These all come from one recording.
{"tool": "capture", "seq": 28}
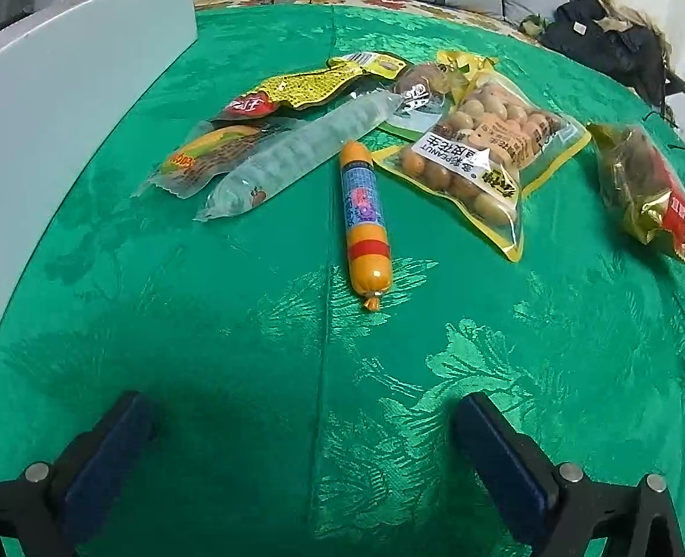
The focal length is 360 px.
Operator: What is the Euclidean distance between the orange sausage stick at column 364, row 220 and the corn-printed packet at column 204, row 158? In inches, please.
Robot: 3.2
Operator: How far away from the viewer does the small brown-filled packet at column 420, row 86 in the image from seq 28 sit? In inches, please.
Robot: 9.0
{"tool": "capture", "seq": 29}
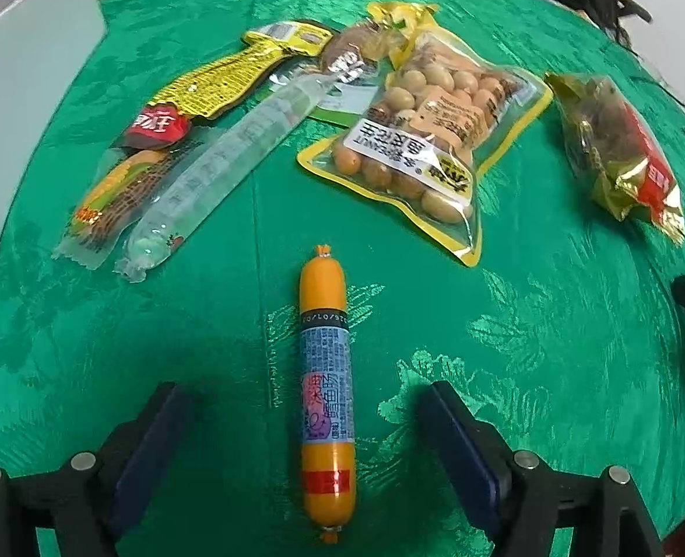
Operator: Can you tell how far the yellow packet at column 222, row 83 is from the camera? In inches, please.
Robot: 7.1
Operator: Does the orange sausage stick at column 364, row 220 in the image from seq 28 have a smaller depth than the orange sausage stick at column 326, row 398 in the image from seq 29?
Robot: No
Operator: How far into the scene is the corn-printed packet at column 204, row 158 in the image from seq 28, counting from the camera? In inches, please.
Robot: 6.0
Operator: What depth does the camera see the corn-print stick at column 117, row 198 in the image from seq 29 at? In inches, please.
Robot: 5.0
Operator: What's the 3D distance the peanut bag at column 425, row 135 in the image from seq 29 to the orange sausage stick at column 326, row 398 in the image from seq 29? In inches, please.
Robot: 4.6
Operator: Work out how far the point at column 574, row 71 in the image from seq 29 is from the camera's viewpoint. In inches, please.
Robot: 11.1
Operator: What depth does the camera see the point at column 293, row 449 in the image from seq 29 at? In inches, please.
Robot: 4.3
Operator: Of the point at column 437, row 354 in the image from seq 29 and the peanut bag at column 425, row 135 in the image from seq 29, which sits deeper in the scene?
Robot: peanut bag at column 425, row 135 in the image from seq 29
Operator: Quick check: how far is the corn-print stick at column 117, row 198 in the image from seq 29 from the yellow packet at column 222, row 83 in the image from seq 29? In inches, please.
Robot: 4.0
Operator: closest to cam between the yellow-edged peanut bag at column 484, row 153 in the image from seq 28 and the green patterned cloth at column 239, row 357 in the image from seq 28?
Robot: green patterned cloth
